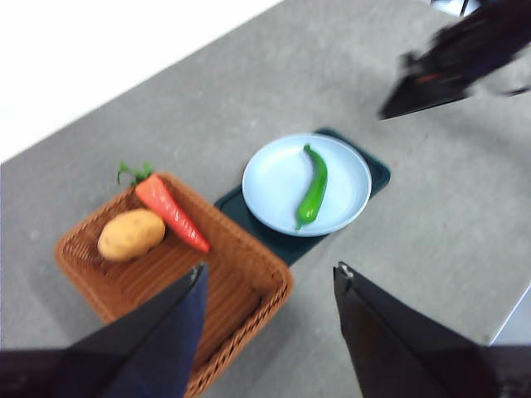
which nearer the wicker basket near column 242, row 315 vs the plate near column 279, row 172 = wicker basket
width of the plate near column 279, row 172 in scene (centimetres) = 20.5
